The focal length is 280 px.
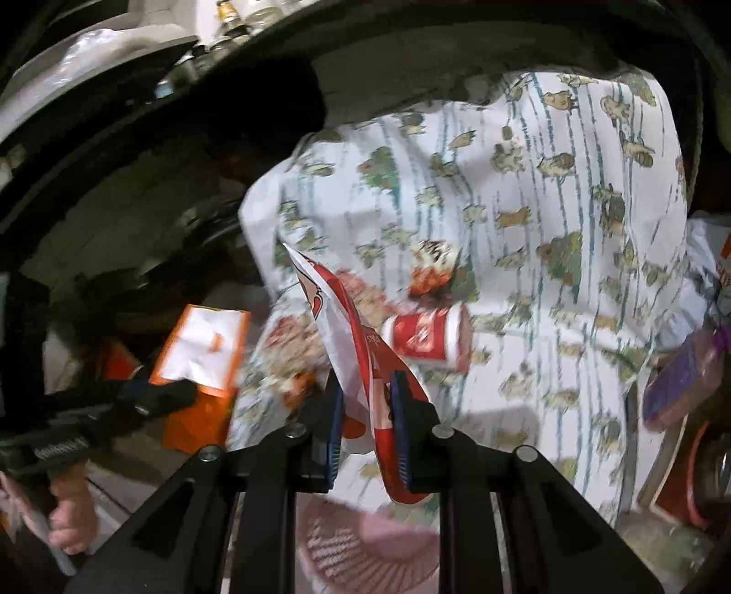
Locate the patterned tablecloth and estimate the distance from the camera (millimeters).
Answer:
(548, 205), 242 millimeters

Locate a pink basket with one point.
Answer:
(366, 557)

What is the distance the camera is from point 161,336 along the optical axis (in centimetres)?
50.8

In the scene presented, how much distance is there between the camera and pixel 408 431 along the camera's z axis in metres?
0.082

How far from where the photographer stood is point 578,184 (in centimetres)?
21.8

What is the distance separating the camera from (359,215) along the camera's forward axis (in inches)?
15.59

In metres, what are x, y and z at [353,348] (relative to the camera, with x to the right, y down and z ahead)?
(-0.004, 0.017, 0.107)

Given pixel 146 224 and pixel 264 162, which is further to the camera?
pixel 146 224

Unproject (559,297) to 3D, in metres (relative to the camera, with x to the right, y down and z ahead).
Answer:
(0.265, -0.010, 0.314)

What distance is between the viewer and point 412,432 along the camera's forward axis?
0.267 feet

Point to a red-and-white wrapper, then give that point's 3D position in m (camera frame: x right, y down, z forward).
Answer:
[361,365], at (-0.001, 0.023, 0.104)

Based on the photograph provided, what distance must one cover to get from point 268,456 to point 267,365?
12.46 inches

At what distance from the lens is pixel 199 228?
0.561 m

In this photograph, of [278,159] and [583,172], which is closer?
[583,172]

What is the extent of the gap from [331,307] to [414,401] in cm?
4.9

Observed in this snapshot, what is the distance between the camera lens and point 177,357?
16.3cm

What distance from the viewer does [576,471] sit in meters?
0.204

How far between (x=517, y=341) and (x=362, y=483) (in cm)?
27.4

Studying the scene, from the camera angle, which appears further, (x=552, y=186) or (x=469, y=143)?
(x=469, y=143)

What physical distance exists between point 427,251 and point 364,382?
0.992 feet

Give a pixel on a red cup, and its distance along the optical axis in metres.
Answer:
[429,335], 0.311 metres
